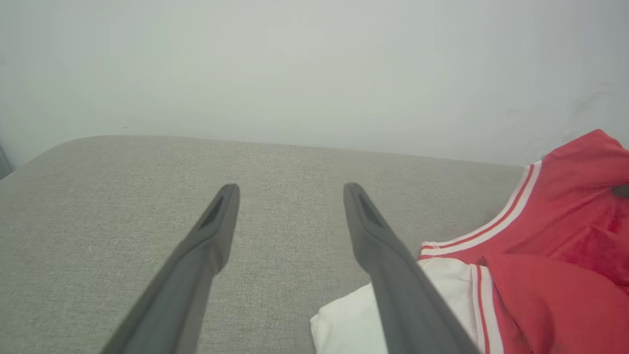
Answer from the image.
Work out how far point [468, 58] is from the camera's viewpoint. (Unit: metres)
Answer:
0.564
Work out how far point [320, 61] is from the camera's viewpoint. (Unit: metres)
Answer:
0.538
Work out how far point [472, 201] is from the camera's viewpoint. (Unit: metres)
Answer:
0.370
Work out how far point [103, 25] is from the camera's viewpoint. (Unit: metres)
Answer:
0.462
Work out how far point [301, 178] is from the camera's viewpoint. (Unit: metres)
Answer:
0.361
Work out how far point [441, 351] is from the camera's viewpoint. (Unit: metres)
Answer:
0.053
